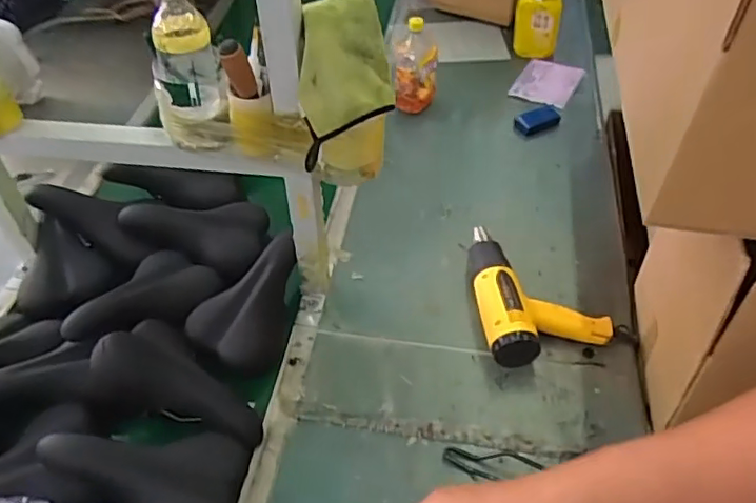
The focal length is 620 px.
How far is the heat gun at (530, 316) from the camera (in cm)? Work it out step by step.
Edges: (469, 246), (607, 343)
Physical span ≈ 27.0 cm
Span in pixels = sqrt((607 - 469)^2 + (343 - 246)^2) = 169 px
Distance from the camera = focal length * physical span / span in pixels = 620 * 27.0 / 169 = 99.1 cm
